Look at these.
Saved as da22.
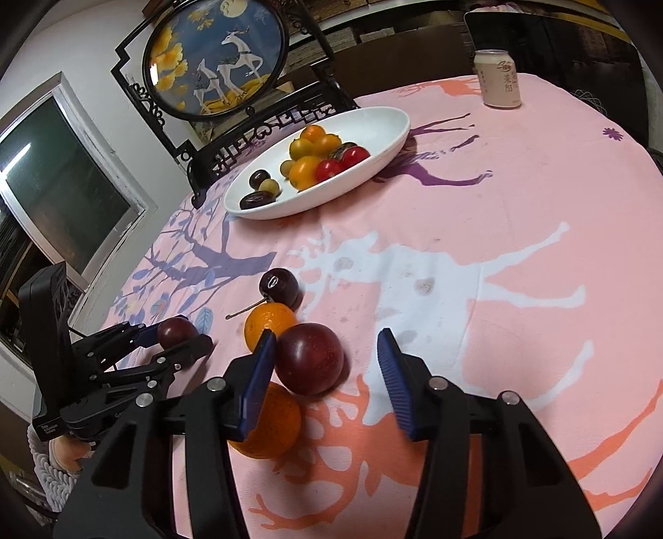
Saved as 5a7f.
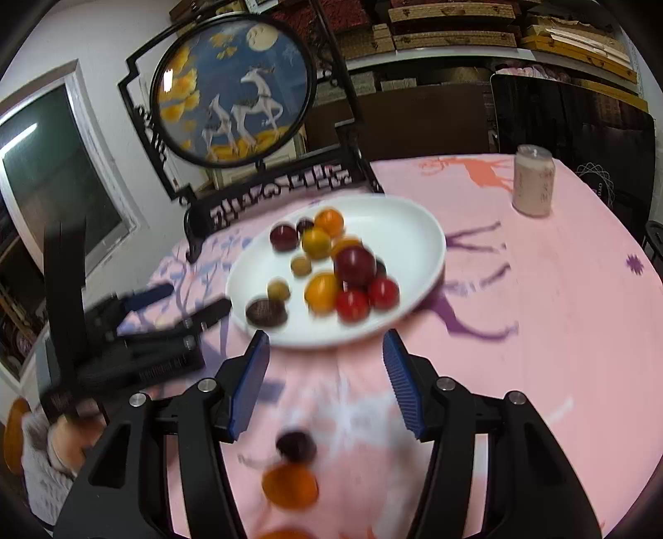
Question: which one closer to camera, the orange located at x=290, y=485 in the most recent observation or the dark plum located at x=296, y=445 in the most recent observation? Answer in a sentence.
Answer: Looking at the orange located at x=290, y=485 in the most recent observation and the dark plum located at x=296, y=445 in the most recent observation, what sits nearer the lens is the orange.

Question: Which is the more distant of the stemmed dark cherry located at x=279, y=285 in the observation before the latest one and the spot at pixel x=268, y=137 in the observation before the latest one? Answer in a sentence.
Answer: Given the stemmed dark cherry located at x=279, y=285 in the observation before the latest one and the spot at pixel x=268, y=137 in the observation before the latest one, the farther one from the lens is the spot at pixel x=268, y=137 in the observation before the latest one.

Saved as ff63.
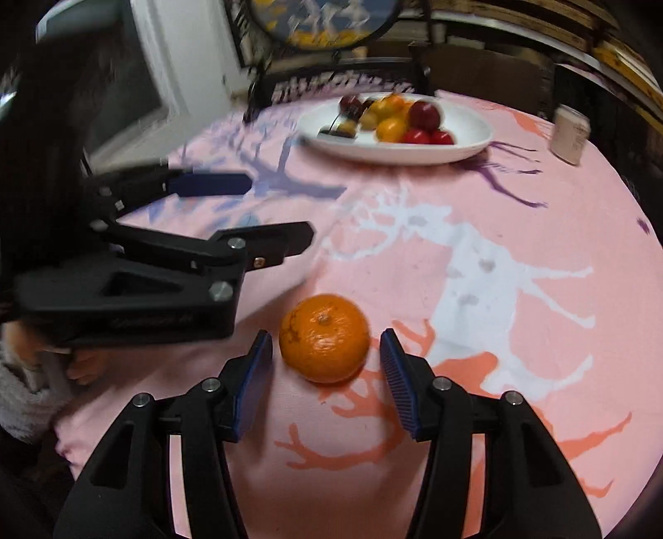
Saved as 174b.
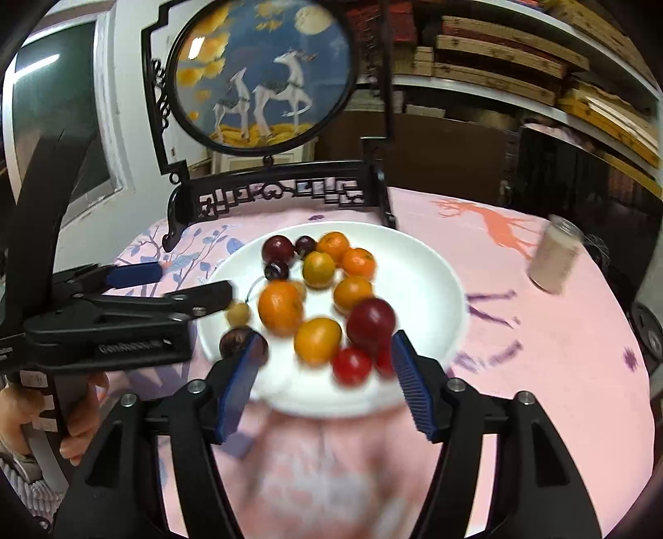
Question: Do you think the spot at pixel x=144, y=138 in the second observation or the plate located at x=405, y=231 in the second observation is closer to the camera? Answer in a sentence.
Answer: For the spot at pixel x=144, y=138 in the second observation versus the plate located at x=405, y=231 in the second observation, closer to the camera is the plate located at x=405, y=231 in the second observation.

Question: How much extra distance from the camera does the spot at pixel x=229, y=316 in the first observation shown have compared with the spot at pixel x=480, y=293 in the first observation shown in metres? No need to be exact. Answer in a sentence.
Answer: Taking the spot at pixel x=480, y=293 in the first observation shown as the reference, the spot at pixel x=229, y=316 in the first observation shown is farther away by 0.08 metres.

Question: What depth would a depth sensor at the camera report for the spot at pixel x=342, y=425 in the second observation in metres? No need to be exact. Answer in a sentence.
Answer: The z-distance from the camera to the spot at pixel x=342, y=425 in the second observation is 0.17 metres.

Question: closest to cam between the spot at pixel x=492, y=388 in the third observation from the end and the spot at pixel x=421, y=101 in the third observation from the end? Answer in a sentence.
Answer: Measured from the camera, the closer of the spot at pixel x=492, y=388 in the third observation from the end and the spot at pixel x=421, y=101 in the third observation from the end is the spot at pixel x=492, y=388 in the third observation from the end.

